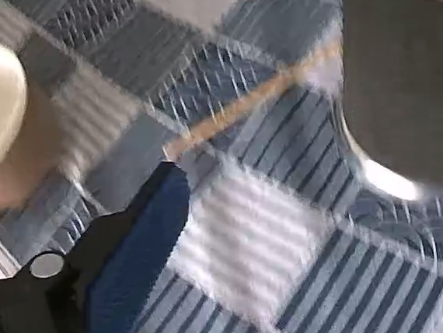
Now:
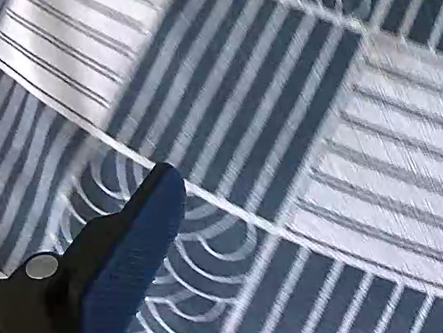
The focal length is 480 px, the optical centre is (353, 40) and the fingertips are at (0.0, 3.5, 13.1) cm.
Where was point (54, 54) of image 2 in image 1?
[227, 271]
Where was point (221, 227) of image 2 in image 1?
out of view
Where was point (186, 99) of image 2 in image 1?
[334, 311]
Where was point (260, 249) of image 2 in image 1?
out of view
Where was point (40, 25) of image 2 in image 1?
[215, 248]
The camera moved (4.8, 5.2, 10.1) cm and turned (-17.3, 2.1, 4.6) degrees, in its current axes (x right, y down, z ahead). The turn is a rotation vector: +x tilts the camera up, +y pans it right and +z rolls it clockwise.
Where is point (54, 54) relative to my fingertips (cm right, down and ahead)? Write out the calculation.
In image 1: (227, 271)
Lens distortion: too large to triangulate
Depth by eye ≈ 16.7 cm
Right of the camera ≈ -12.1 cm
Down from the camera ≈ 0.5 cm
Offset = (right, down, depth) − fingertips = (-12.1, 0.5, 16.7) − (0.0, 3.5, 13.1) = (-12.1, -3.0, 3.6) cm
Between the fingers? no
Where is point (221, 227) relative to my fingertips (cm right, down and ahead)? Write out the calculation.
In image 1: out of view, so can't triangulate
Depth by eye ≈ 14.6 cm
Right of the camera ≈ -4.3 cm
Down from the camera ≈ 6.2 cm
Offset = (right, down, depth) − fingertips = (-4.3, 6.2, 14.6) − (0.0, 3.5, 13.1) = (-4.3, 2.7, 1.5) cm
Between the fingers? no
